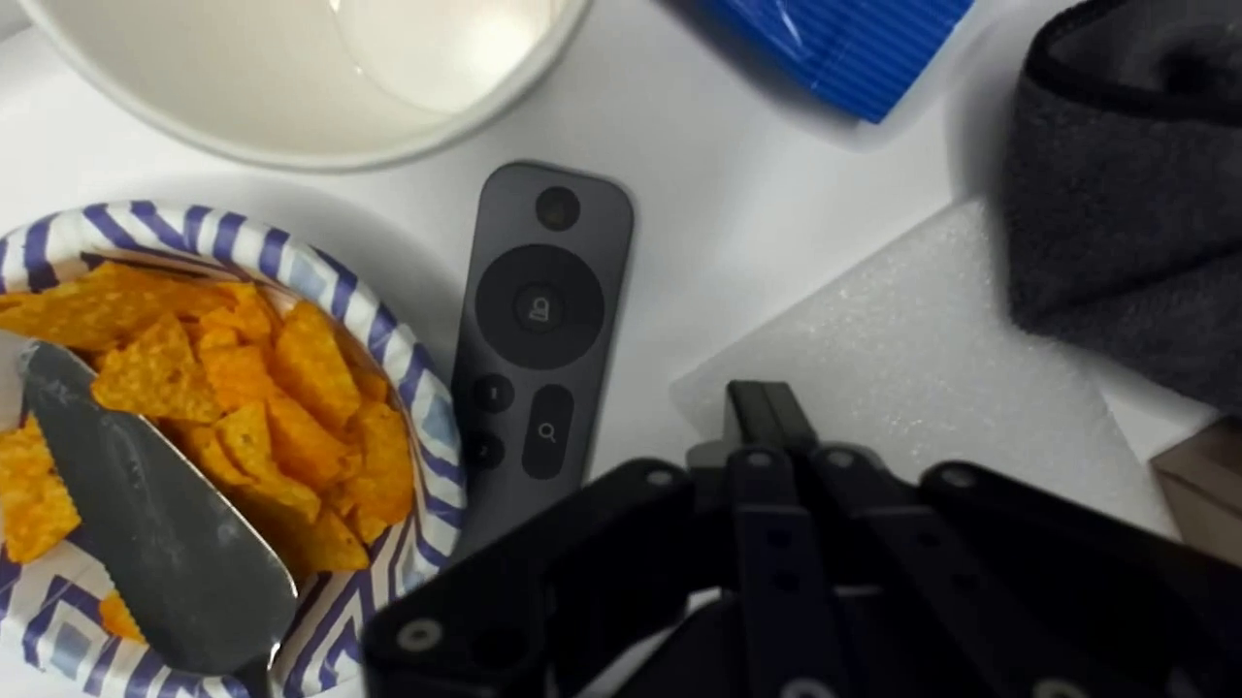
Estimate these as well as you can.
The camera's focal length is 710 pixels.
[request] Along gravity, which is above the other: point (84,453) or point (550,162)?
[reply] point (84,453)
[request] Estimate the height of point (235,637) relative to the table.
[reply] 3.3cm
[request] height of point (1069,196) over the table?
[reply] 3.2cm
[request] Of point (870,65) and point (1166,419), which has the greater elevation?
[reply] point (870,65)
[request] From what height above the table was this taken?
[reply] 22.3cm
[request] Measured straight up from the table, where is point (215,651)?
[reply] 3.3cm
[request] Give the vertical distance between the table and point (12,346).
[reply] 2.3cm
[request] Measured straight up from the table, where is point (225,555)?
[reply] 3.1cm
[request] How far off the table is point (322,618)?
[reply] 2.1cm
